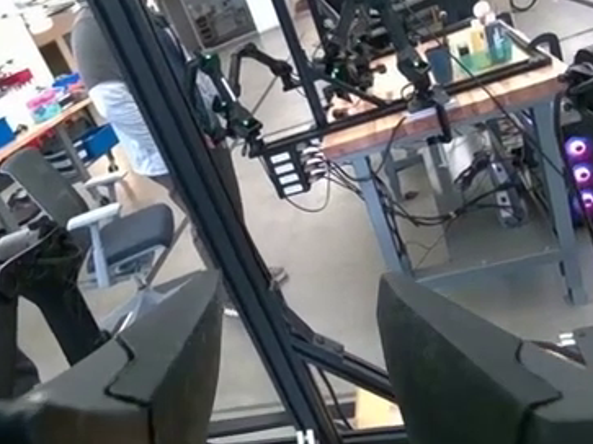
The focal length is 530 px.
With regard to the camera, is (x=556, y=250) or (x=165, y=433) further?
(x=556, y=250)

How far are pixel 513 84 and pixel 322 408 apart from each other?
4.576 feet

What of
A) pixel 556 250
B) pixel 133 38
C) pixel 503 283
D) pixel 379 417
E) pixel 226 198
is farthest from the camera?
pixel 503 283

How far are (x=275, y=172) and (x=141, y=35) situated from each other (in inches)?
60.23

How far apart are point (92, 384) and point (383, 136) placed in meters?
1.722

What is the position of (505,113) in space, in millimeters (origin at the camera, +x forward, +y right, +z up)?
(1655, 632, 332)

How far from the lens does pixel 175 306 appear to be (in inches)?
3.38

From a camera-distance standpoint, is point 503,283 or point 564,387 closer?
point 564,387

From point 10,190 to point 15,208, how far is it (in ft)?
0.454

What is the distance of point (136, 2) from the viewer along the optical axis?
417 millimetres

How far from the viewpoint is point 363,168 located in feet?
5.929

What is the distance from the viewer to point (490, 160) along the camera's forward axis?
2435 mm

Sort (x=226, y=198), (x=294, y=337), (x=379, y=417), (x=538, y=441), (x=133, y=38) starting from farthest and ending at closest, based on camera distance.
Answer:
(x=379, y=417) > (x=294, y=337) > (x=226, y=198) > (x=133, y=38) > (x=538, y=441)

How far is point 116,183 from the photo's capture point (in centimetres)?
342.5

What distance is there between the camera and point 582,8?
4724mm

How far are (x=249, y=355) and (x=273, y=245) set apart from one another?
0.875 m

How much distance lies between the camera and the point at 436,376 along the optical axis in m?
0.083

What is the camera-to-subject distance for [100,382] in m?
0.062

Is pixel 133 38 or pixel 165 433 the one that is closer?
pixel 165 433

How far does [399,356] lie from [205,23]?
5.166m

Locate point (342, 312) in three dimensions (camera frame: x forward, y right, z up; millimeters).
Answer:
(2329, 191, -390)

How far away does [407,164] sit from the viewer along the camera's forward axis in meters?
3.089

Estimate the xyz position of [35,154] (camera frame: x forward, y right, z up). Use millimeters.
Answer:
(2666, -1372, 355)
